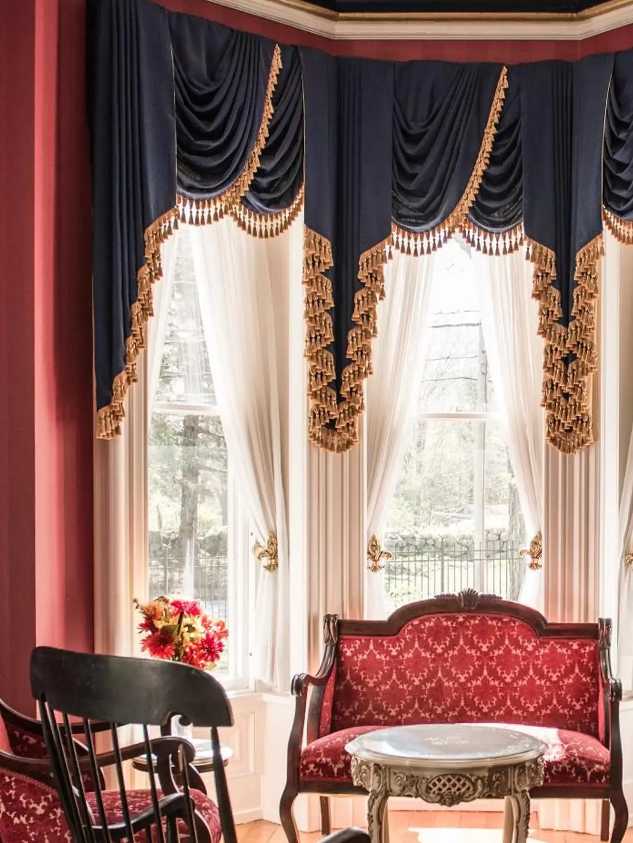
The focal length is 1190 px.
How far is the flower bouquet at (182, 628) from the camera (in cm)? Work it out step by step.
Opposite edges: (137, 609), (228, 633)
Actual size ≈ 36.1 cm
Size in pixels = sqrt((228 - 137)^2 + (633 - 609)^2) = 94 px
Depth = focal length * actual size / size in pixels = 1190 * 36.1 / 94 = 457.0 cm
